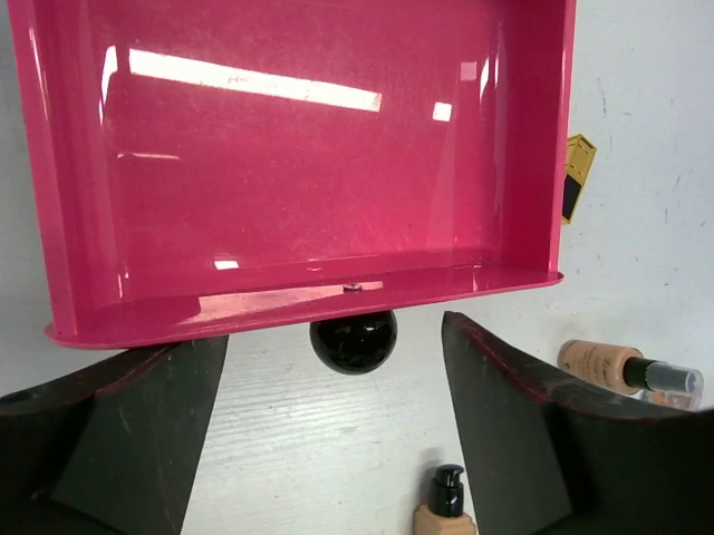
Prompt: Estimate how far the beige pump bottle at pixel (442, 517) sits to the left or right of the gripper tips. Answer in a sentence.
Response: Centering the tool tip on the beige pump bottle at pixel (442, 517) calls for a sideways translation of 6.8 centimetres to the right.

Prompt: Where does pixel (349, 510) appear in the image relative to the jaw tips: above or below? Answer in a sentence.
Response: Pixel (349, 510) appears below the jaw tips in the image.

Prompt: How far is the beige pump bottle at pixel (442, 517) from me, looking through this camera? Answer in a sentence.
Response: The picture puts the beige pump bottle at pixel (442, 517) at a depth of 29.1 centimetres.

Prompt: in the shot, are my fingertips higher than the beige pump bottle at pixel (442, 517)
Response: Yes.

